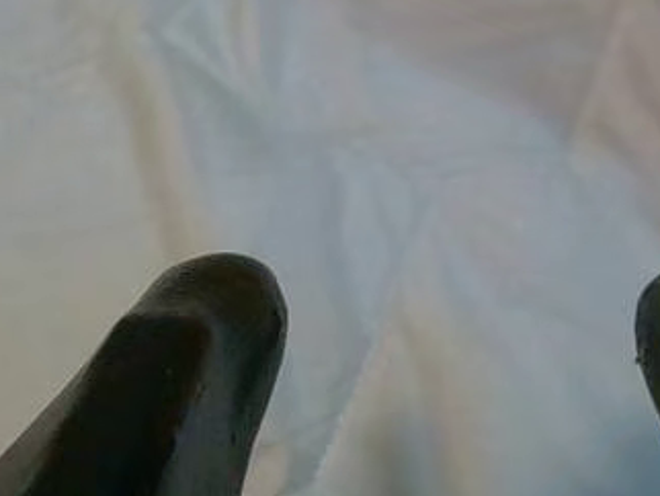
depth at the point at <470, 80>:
0.230 m
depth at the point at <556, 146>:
0.218 m
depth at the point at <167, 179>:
0.224 m
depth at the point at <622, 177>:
0.212 m
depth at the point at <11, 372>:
0.205 m
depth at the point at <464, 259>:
0.209 m
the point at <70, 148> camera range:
0.230 m
